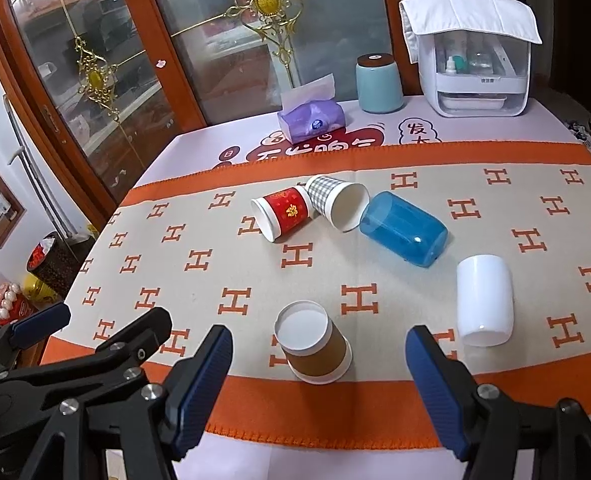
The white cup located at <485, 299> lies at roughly 10.5 inches from the camera.
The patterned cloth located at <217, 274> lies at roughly 18.1 inches from the camera.
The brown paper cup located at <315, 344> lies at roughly 10.2 inches from the camera.
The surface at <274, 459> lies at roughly 10.3 inches from the camera.
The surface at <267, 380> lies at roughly 12.9 inches from the camera.
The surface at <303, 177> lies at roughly 22.4 inches from the camera.
